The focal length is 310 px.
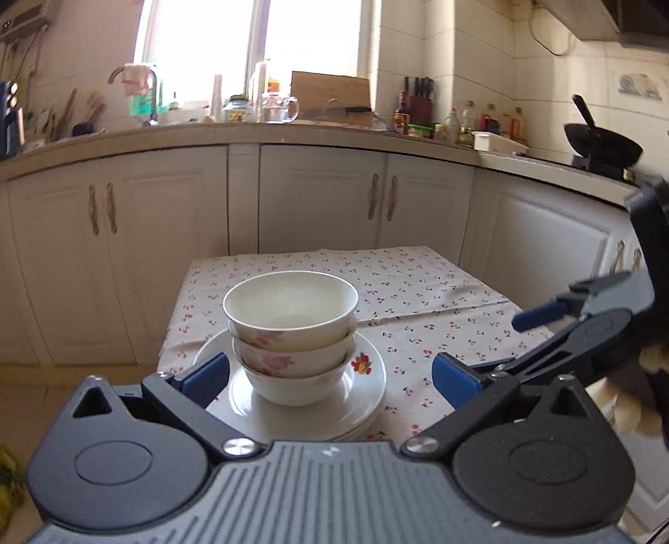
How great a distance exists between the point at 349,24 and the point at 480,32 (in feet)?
2.11

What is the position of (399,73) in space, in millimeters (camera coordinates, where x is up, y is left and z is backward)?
(995, -328, -1231)

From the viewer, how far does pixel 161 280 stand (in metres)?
0.82

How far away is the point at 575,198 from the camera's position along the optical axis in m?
0.63

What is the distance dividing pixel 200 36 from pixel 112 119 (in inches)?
21.19

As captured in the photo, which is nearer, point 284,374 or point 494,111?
point 284,374

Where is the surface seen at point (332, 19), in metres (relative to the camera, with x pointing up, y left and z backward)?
(1.268, -0.003, -1.112)

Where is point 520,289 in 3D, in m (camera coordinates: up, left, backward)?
(-0.026, -0.608, -0.872)

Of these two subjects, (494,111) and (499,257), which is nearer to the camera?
(499,257)

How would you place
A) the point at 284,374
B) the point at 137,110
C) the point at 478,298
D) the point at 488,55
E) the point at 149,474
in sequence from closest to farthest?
1. the point at 149,474
2. the point at 284,374
3. the point at 478,298
4. the point at 137,110
5. the point at 488,55

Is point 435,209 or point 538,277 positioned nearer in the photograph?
point 538,277

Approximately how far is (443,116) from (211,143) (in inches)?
39.38

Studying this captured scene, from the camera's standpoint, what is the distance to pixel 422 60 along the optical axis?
122.4cm

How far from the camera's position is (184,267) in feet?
2.72

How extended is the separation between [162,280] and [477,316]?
817 millimetres

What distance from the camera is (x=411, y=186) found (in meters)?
0.95

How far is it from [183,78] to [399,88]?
38.95 inches

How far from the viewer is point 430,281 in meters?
0.58

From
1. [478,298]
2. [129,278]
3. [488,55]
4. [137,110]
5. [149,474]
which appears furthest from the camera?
[488,55]

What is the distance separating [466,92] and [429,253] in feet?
3.05

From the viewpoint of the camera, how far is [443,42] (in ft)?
3.45

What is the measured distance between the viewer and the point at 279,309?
0.948ft

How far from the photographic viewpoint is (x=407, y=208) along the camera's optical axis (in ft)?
3.20
